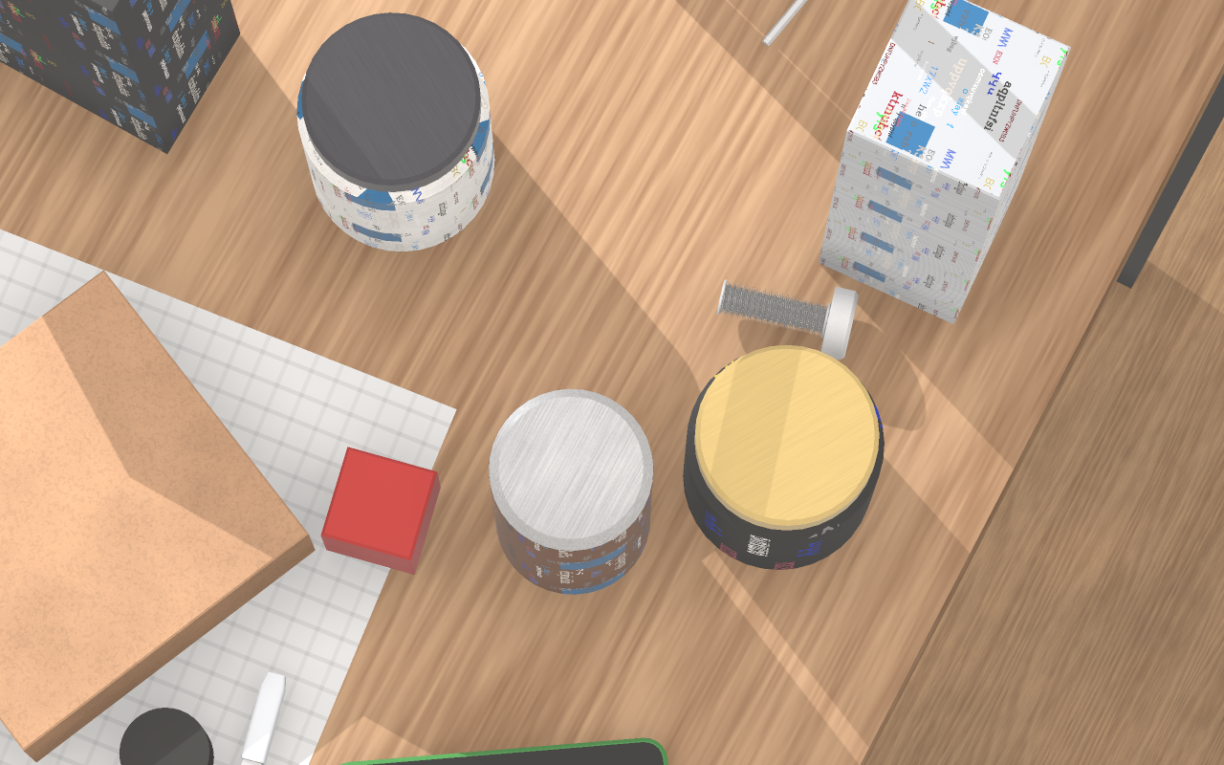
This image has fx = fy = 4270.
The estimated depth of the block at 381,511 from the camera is 179 cm.
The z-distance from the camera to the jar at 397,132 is 175 cm.
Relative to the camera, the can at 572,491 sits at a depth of 171 cm.
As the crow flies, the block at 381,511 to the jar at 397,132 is 16 cm.
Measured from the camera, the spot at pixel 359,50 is 176 cm away.
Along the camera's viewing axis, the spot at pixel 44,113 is 187 cm out.
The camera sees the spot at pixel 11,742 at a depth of 181 cm.
